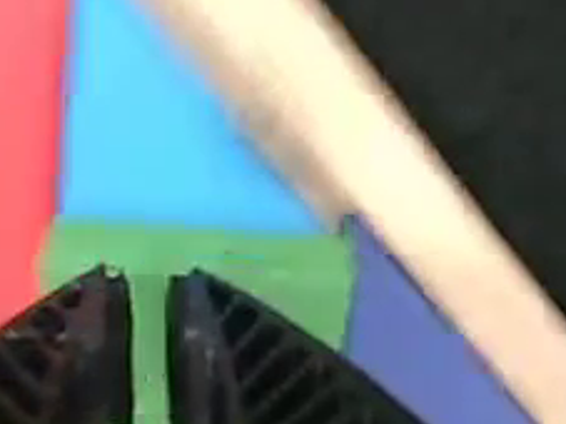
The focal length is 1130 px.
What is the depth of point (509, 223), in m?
0.15
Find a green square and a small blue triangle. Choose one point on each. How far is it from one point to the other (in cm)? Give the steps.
Green square: at (305, 275), depth ~ 13.7 cm
Small blue triangle: at (155, 148), depth ~ 13.9 cm
Gap in the image plane ~ 2.4 cm
Depth gap = 13.9 - 13.7 = 0.2 cm
Distance = sqrt(gap in the image plane**2 + depth gap**2) = sqrt(2.4**2 + 0.2**2) = 2.4 cm
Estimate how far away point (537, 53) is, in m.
0.14
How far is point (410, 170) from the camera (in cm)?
13.9
